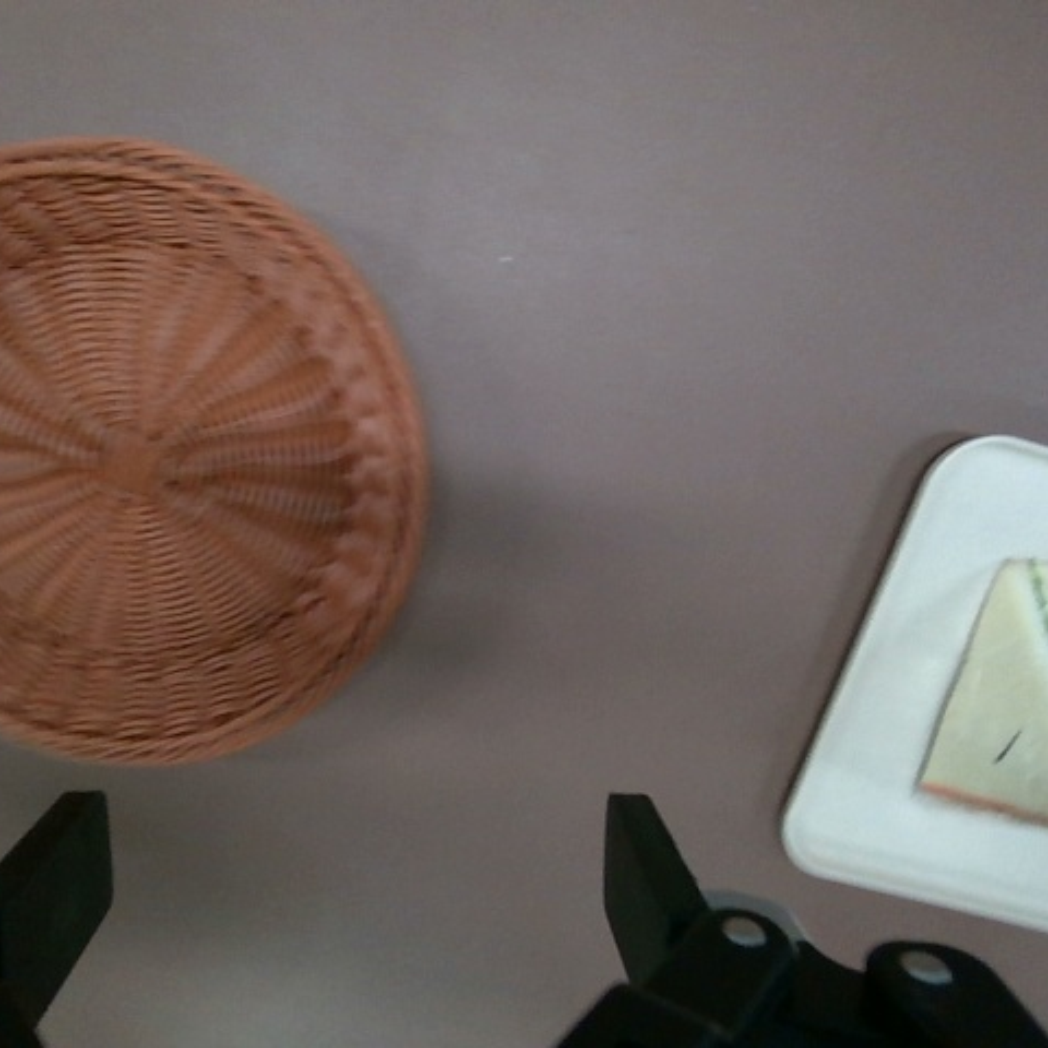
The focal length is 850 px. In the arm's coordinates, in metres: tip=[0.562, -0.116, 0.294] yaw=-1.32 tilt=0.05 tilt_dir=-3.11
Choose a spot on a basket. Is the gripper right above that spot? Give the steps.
Basket: at (118, 448)
Spot straight below the gripper: (402, 542)
Gap right in the picture ≈ -0.145 m
Gap up in the picture ≈ 0.040 m
Picture right, in the arm's axes = (cos(yaw), sin(yaw)) = (cos(-1.32), sin(-1.32)) = (0.248, -0.969)
Picture up, in the arm's axes = (-sin(yaw), cos(yaw)) = (0.969, 0.248)
Move = gap right * picture right + gap up * picture up = -0.145 * (0.248, -0.969) + 0.040 * (0.969, 0.248) = (0.003, 0.150) m
Goal = tip + move = (0.562, -0.116) + (0.003, 0.150) = (0.565, 0.034) m
Distance to move = sqrt(0.003^2 + 0.150^2) = 0.150 m
Lined up (within 0.02 m)? 0.150 >= 0.02, so no
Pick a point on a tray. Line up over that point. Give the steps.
Tray: at (891, 767)
Spot straight below the gripper: (402, 542)
Gap right in the picture ≈ 0.275 m
Gap up in the picture ≈ -0.146 m
Picture right, in the arm's axes = (cos(yaw), sin(yaw)) = (cos(-1.32), sin(-1.32)) = (0.248, -0.969)
Picture up, in the arm's axes = (-sin(yaw), cos(yaw)) = (0.969, 0.248)
Move = gap right * picture right + gap up * picture up = 0.275 * (0.248, -0.969) + (-0.146) * (0.969, 0.248) = (-0.073, -0.303) m
Goal = tip + move = (0.562, -0.116) + (-0.073, -0.303) = (0.489, -0.419) m
Distance to move = sqrt((-0.073)^2 + (-0.303)^2) = 0.312 m
Lined up already (within 0.02 m)? 0.312 >= 0.02, so no
